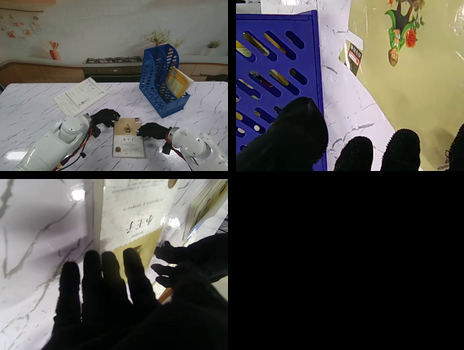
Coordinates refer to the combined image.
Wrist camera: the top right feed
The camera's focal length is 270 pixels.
> What's farther from the viewpoint: the point at [339, 91] or the point at [318, 82]?
the point at [318, 82]
> Which of these two is further from the camera: the point at [328, 29], the point at [410, 160]?
the point at [328, 29]
> Can you tell how far the point at [344, 0] is from the camera?
about 28.1cm
> For this image, determine the depth of the point at [253, 38].
about 35.0cm
> Determine whether the point at [262, 61] is positioned at a distance of less than 80cm from the camera. Yes or no?
yes
